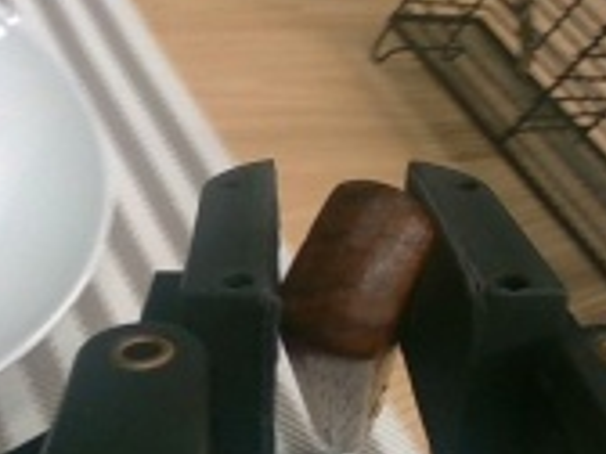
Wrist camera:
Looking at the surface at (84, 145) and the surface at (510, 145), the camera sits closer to the surface at (84, 145).
